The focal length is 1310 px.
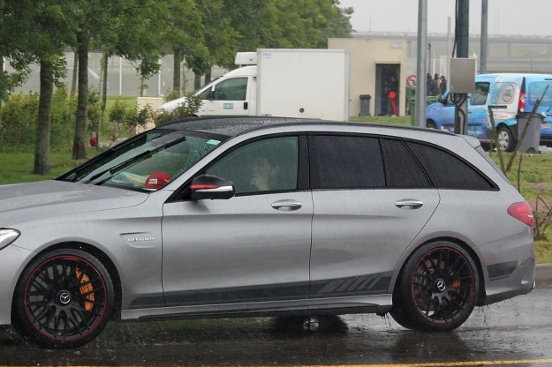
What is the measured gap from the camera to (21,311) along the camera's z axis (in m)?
8.73

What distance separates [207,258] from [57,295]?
109 cm

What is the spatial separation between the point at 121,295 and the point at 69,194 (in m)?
0.86

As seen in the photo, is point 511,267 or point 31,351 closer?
point 31,351

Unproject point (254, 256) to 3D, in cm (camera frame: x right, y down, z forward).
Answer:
(-15, 52, 939)

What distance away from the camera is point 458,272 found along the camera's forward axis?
1032 cm

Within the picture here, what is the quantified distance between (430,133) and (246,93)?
2842cm

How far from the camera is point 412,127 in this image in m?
10.4

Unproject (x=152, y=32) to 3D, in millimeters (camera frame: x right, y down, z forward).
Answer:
(-2418, -2962, 25572)

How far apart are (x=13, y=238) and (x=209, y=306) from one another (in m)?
1.50

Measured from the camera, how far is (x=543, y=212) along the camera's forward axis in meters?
17.7

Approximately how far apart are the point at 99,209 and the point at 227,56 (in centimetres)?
3424

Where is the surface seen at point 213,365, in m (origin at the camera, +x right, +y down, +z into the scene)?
(-0.41, 1.20, 8.60)

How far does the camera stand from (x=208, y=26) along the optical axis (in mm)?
42172

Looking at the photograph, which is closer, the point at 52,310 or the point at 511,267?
the point at 52,310

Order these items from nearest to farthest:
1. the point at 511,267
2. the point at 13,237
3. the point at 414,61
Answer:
1. the point at 13,237
2. the point at 511,267
3. the point at 414,61

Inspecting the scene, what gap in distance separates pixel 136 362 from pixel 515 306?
4.44m

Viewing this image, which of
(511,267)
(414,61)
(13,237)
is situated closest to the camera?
(13,237)

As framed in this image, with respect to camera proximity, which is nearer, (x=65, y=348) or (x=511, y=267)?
(x=65, y=348)

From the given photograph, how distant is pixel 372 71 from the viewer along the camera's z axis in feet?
196

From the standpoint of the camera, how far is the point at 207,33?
41143 mm

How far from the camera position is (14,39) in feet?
62.4

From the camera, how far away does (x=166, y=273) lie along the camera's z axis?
909 centimetres
